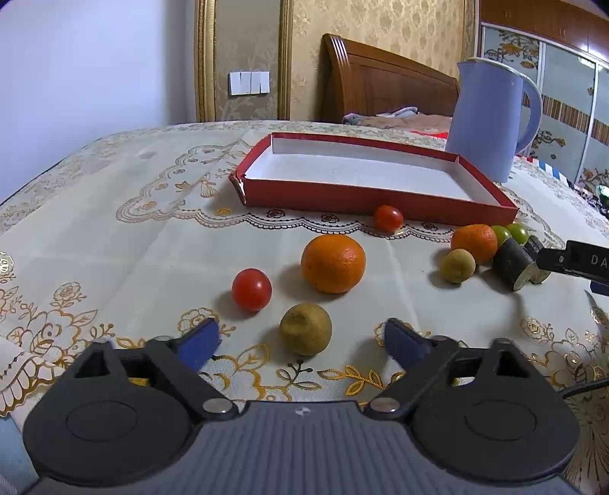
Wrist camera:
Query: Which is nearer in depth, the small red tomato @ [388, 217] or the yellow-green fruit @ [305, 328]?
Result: The nearer one is the yellow-green fruit.
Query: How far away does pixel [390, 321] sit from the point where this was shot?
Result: It's about 13.8 cm away.
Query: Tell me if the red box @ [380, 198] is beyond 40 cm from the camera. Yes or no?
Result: no
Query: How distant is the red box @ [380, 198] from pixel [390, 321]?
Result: I'd say 16.0 cm.
